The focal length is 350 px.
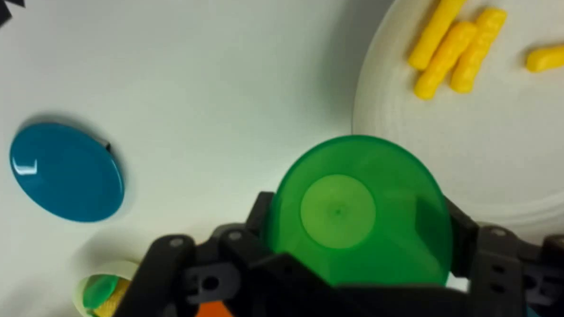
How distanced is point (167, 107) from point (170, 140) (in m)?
0.03

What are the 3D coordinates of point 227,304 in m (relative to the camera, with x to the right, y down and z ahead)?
(-0.019, 0.050, 0.119)

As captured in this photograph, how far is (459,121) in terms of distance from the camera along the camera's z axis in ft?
0.85

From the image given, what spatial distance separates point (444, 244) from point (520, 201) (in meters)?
0.20

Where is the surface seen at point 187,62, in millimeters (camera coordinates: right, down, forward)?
(-69, -70, 256)

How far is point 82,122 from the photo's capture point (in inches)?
11.15

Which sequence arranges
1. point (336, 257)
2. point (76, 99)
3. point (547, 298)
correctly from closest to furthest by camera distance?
point (547, 298), point (336, 257), point (76, 99)

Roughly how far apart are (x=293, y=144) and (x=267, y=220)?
151 millimetres

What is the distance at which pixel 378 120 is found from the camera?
0.26m

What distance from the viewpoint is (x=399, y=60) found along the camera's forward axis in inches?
9.30

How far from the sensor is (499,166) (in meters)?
0.28

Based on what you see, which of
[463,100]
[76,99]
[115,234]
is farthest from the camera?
[115,234]

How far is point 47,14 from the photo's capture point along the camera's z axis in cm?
24.6

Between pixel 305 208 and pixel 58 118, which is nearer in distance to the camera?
pixel 305 208

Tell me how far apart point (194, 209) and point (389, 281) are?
0.21 m

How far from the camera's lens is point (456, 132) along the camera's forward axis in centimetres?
26.4

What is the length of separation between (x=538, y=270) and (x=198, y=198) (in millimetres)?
253

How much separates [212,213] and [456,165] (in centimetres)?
21.1

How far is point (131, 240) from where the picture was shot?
33.9 centimetres

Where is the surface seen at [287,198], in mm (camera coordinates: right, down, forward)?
(2, 18, 160)

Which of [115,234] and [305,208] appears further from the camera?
[115,234]

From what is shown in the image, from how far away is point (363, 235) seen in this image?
16.1 cm

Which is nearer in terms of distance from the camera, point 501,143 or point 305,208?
point 305,208
